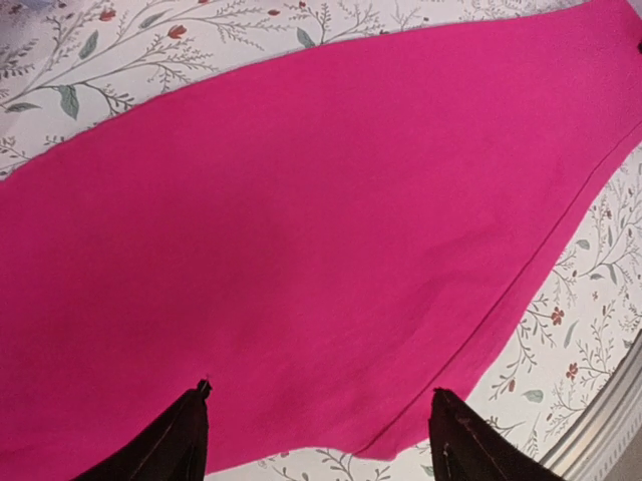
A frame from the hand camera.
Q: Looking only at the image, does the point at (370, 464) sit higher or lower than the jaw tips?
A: In the image, the point at (370, 464) appears lower than the jaw tips.
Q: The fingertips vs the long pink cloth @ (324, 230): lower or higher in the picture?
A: The fingertips are lower in the picture.
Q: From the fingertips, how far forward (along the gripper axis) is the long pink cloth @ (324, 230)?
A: I'd say 5 inches.
